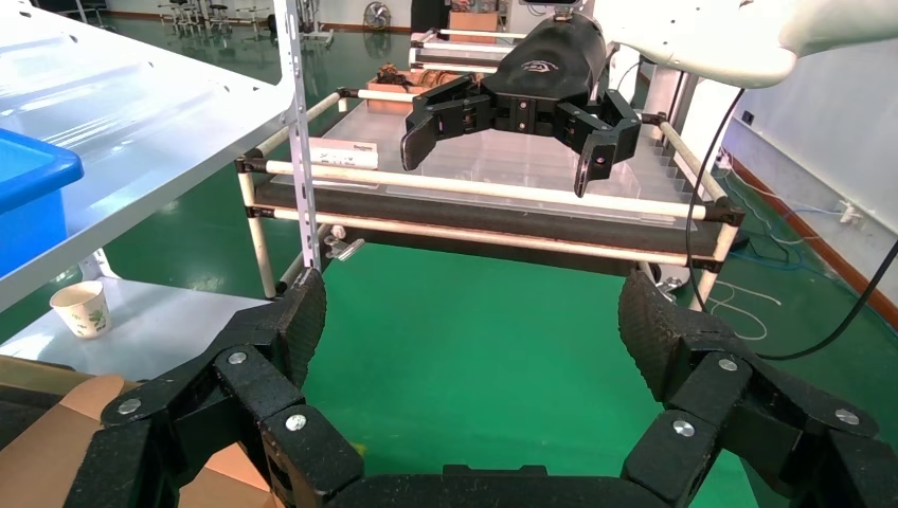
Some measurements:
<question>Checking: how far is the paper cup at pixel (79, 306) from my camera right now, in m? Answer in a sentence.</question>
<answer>Along the camera's viewing axis, the paper cup at pixel (79, 306) is 0.721 meters out.</answer>
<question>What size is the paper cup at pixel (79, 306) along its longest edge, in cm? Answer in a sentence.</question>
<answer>At full length, the paper cup at pixel (79, 306) measures close to 9.0 centimeters.</answer>
